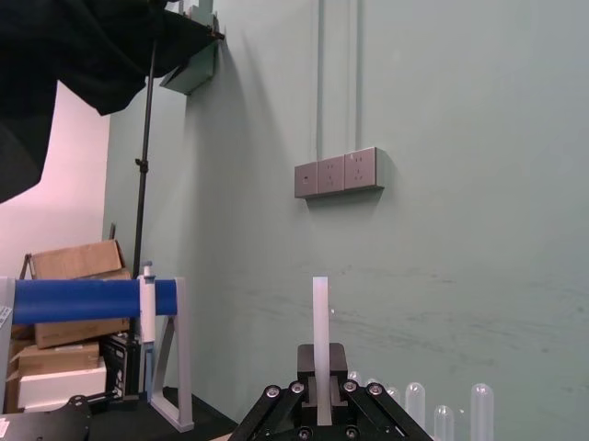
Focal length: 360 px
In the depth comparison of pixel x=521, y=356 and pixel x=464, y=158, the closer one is pixel x=521, y=356.
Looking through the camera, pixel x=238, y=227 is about 1.230 metres away.
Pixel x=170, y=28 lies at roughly 1.246 metres from the camera.
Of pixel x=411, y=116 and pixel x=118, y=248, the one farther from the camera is pixel x=118, y=248.
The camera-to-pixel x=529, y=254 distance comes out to 0.588 metres.
